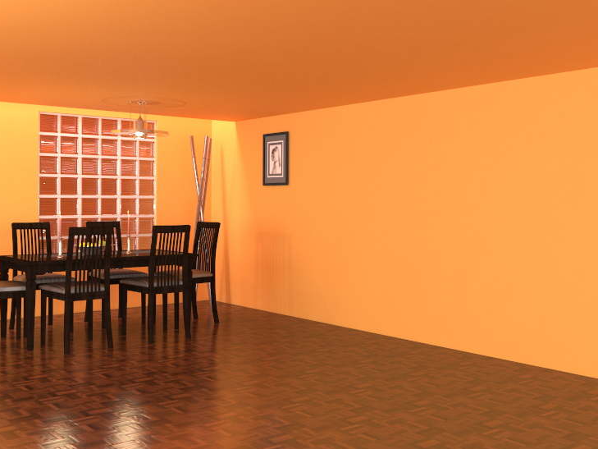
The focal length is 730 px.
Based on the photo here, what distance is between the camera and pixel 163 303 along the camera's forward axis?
18.1 ft

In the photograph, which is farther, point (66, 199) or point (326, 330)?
point (66, 199)

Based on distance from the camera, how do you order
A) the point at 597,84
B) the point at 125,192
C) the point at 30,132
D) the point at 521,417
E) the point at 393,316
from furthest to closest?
1. the point at 125,192
2. the point at 30,132
3. the point at 393,316
4. the point at 597,84
5. the point at 521,417

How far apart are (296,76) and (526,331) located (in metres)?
2.05

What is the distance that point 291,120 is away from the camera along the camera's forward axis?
6136mm

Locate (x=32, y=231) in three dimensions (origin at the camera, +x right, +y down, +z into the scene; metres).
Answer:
(-2.22, 0.05, 6.14)

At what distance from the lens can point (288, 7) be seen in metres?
2.78

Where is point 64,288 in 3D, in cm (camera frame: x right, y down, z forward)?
(-150, 41, 473)

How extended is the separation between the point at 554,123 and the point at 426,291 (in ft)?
4.77

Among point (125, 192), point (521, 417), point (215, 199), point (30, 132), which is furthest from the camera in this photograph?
point (215, 199)

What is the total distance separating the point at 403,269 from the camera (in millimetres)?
5141

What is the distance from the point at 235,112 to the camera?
6.13 metres

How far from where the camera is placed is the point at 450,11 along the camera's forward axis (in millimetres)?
2801

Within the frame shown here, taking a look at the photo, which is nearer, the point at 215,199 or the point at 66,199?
the point at 66,199

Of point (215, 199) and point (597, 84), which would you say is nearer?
point (597, 84)

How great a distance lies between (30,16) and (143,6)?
52cm

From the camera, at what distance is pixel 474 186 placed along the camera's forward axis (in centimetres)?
462

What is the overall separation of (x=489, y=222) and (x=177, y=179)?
3.39 meters

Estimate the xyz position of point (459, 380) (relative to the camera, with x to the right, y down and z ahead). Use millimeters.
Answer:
(873, 845, 3955)

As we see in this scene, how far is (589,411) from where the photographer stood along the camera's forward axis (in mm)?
3360

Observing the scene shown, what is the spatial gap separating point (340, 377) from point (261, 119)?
310cm

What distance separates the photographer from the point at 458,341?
4753 mm

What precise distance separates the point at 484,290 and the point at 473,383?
0.86 m
